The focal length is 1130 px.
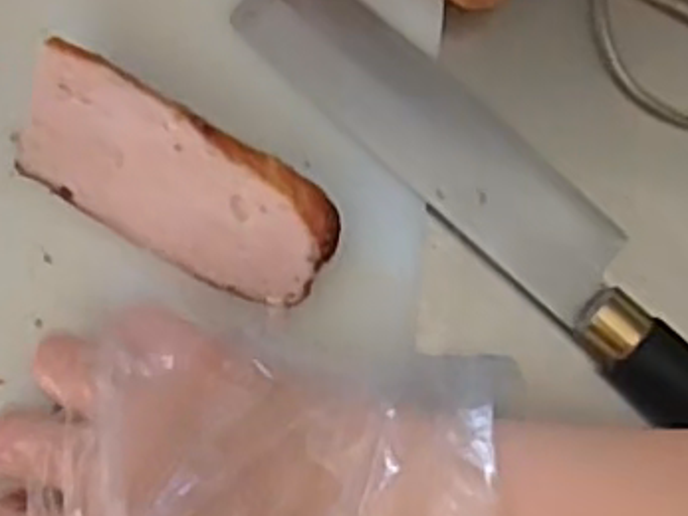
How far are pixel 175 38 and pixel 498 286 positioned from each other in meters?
0.154

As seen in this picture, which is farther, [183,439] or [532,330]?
[532,330]

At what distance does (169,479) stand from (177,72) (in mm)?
160

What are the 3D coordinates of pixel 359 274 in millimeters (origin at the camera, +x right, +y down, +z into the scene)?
(6, 7, 435)

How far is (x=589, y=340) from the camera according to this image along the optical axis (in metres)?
0.427

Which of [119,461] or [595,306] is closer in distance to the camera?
[119,461]

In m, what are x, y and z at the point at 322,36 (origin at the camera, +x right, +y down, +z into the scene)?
(-0.008, -0.084, 0.438)

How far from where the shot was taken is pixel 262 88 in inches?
17.08

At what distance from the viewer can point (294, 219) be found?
0.399 meters

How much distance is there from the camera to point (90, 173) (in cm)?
41.2

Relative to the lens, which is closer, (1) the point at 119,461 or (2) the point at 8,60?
(1) the point at 119,461

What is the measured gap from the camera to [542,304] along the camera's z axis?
431 mm

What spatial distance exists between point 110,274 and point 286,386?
9.6 centimetres

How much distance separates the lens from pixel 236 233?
406mm

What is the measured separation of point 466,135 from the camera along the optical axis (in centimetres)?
43.5

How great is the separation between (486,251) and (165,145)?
0.416ft

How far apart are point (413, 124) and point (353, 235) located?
0.157ft

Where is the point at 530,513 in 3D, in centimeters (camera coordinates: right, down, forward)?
(5.5, 7.5, 33.0)

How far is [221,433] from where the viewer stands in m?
0.364

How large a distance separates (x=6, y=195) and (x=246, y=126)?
9.5 cm

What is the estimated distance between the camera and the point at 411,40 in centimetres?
43.9
